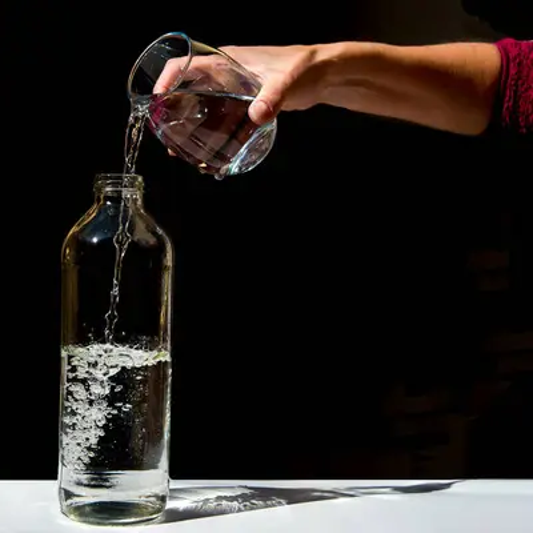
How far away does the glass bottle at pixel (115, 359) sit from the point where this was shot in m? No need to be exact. 1.1 meters
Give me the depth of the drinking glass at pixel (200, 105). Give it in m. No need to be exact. 1.1 meters
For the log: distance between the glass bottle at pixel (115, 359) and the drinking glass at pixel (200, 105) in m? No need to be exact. 0.2 meters
